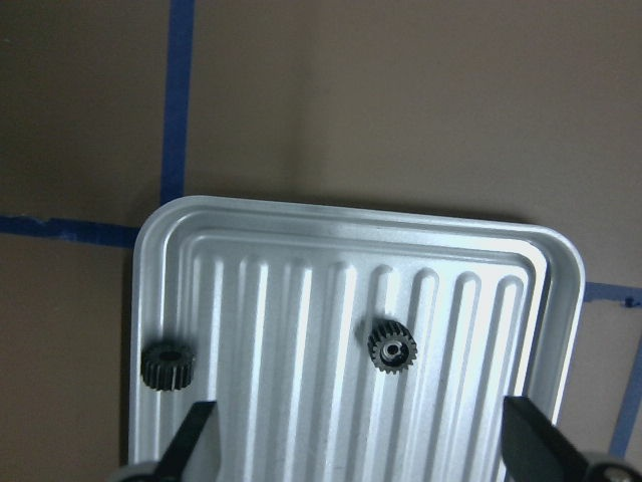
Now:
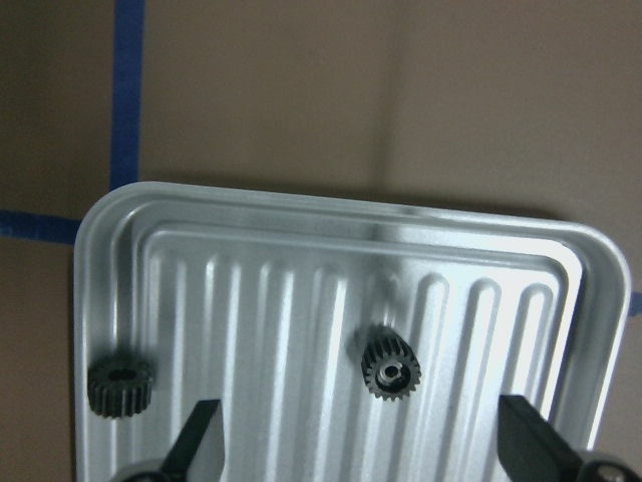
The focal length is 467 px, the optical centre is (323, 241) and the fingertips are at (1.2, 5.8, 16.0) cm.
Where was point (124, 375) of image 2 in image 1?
[171, 356]
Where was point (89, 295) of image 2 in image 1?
[143, 290]
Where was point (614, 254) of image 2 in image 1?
[571, 251]
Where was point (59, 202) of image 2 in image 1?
[116, 212]
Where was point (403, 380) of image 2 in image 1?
[403, 356]
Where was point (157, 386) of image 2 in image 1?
[197, 365]
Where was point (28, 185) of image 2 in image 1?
[91, 198]
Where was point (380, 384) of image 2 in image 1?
[384, 360]
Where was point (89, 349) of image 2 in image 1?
[142, 335]
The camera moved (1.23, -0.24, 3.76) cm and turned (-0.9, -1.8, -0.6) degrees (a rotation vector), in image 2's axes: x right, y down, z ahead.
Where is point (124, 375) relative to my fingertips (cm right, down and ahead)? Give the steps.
Same point in image 1: (171, 356)
Lens distortion: small
With the camera's turn undone = (171, 356) rotated by (0.9, 1.8, 0.6) degrees = (186, 346)
Parallax in x = 186 - 124 = 62 px
Pixels from centre = 186 - 323 = -137 px
Depth = (focal length · move right - pixels from centre · move ahead) / parallax = (467 · 1.23 - (-137) · 3.76) / 62 = (574.41 - (-515.12)) / 62 = 1089.53 / 62 = 17.6 cm
Right of the camera = (x - centre x) · depth / focal length = (124 - 323) · 17.6 / 467 = -7.5 cm
Down from the camera = (y - centre y) · depth / focal length = (375 - 241) · 17.6 / 467 = 5.1 cm
Offset = (right, down, depth) - fingertips = (-7.5, 5.1, 17.6) - (1.2, 5.8, 16.0) = (-8.7, -0.7, 1.6) cm
Between the fingers? no
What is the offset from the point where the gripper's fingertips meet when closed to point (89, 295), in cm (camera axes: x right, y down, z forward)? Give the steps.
Same point in image 1: (143, 290)
Lens distortion: small
With the camera's turn undone = (143, 290) rotated by (0.9, 1.8, 0.6) degrees = (159, 280)
Parallax in x = 159 - 89 = 70 px
Pixels from centre = 159 - 323 = -164 px
Depth = (focal length · move right - pixels from centre · move ahead) / parallax = (467 · 1.23 - (-164) · 3.76) / 70 = (574.41 - (-616.64)) / 70 = 1191.05 / 70 = 17.0 cm
Right of the camera = (x - centre x) · depth / focal length = (89 - 323) · 17.0 / 467 = -8.5 cm
Down from the camera = (y - centre y) · depth / focal length = (295 - 241) · 17.0 / 467 = 2.0 cm
Offset = (right, down, depth) - fingertips = (-8.5, 2.0, 17.0) - (1.2, 5.8, 16.0) = (-9.7, -3.8, 1.0) cm
Between the fingers? no
